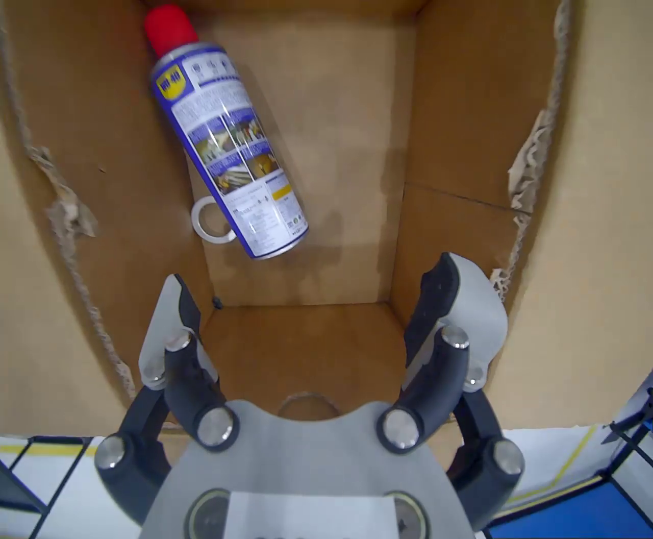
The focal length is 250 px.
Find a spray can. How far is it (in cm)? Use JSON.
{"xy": [198, 89], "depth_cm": 16.0}
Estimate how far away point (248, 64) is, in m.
0.207
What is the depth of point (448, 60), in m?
0.166
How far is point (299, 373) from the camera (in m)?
0.215
